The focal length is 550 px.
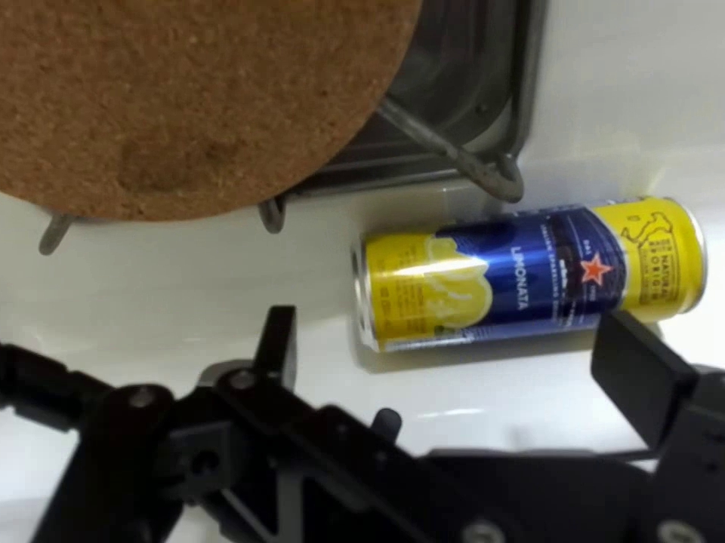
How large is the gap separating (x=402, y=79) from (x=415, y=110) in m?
0.016

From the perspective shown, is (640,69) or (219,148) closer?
(219,148)

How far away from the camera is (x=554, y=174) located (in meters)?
0.259

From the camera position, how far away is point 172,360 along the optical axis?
307 millimetres

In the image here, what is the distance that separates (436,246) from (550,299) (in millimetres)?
54

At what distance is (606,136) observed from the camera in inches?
9.68

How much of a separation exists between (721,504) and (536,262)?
17.0cm

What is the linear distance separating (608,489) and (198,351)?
253 mm

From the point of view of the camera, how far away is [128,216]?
20.9 cm

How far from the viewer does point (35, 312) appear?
11.56 inches

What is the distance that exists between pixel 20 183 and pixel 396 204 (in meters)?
0.155

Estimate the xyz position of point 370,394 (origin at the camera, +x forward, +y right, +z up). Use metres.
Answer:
(0.304, 0.004, -0.067)

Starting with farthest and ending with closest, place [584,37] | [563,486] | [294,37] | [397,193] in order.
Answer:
1. [397,193]
2. [584,37]
3. [294,37]
4. [563,486]

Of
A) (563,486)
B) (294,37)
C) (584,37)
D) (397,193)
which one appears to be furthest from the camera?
(397,193)

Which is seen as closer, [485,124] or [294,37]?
[294,37]

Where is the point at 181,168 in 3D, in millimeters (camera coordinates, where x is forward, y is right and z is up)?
(196, -65, 37)

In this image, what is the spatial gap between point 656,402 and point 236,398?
97 millimetres

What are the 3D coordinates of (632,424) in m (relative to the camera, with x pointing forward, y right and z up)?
(0.143, 0.068, -0.039)

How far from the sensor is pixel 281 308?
0.500 feet

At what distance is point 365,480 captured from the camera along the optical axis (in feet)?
0.266

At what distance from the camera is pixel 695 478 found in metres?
0.083

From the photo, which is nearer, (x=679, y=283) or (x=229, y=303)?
(x=679, y=283)

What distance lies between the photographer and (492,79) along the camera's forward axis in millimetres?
228
